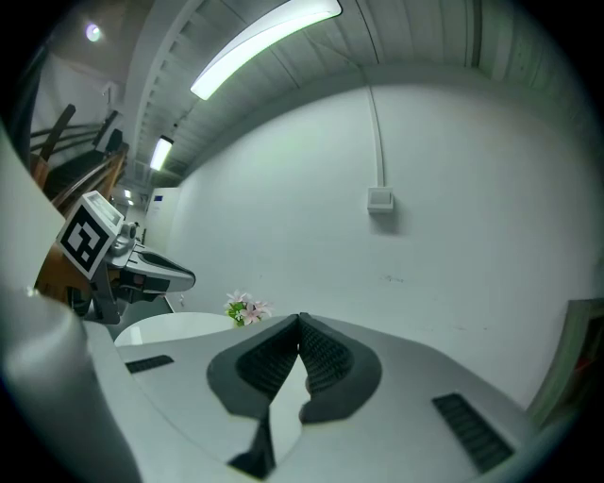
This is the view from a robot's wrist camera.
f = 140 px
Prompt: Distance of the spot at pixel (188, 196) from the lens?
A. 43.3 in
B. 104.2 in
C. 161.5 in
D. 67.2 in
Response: D

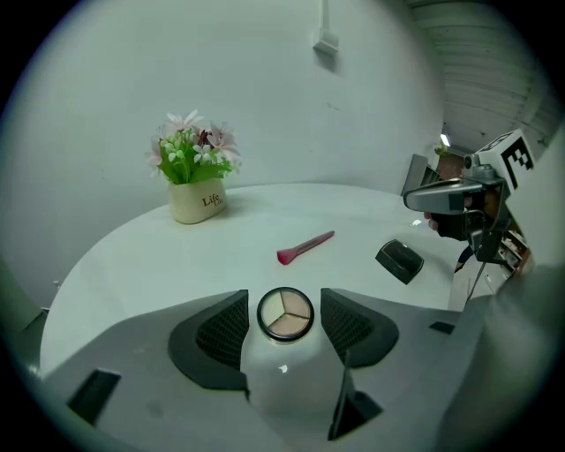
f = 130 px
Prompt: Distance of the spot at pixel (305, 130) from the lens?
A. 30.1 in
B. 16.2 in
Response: B

